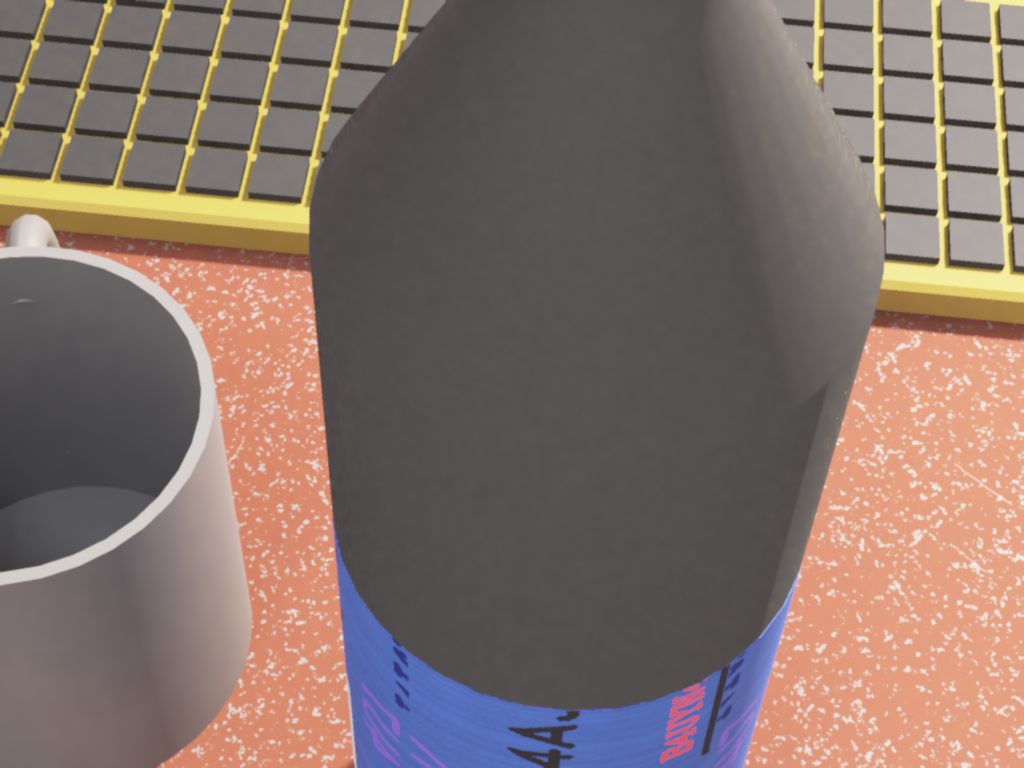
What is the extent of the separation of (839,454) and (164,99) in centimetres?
23.3

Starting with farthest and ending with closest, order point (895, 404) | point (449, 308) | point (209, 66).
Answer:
1. point (209, 66)
2. point (895, 404)
3. point (449, 308)

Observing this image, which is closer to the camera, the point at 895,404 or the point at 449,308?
the point at 449,308

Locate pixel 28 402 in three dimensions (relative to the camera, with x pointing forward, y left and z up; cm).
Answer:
(50.4, 12.4, -0.5)

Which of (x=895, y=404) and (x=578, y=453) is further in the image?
(x=895, y=404)

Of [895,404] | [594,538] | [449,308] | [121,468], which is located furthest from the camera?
[895,404]

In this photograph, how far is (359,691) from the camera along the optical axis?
1.267 feet

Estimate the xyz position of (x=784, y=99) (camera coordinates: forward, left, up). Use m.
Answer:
(0.265, -0.037, 0.038)

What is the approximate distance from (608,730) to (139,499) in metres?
0.228

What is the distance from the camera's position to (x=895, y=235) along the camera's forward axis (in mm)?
582

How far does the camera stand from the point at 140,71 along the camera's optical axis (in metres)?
0.613

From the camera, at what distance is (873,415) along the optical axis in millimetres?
565

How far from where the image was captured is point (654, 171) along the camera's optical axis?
255 millimetres

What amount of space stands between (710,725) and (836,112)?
299mm

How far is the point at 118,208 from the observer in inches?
23.02

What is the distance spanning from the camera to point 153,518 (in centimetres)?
41.7

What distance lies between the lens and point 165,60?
2.020 ft

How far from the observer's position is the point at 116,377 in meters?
0.493

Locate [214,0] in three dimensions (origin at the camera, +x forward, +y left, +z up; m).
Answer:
(0.632, 0.096, 0.124)

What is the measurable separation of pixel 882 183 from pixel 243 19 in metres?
0.208

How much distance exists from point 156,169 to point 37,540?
125 millimetres

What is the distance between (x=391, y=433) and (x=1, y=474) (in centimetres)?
26.1
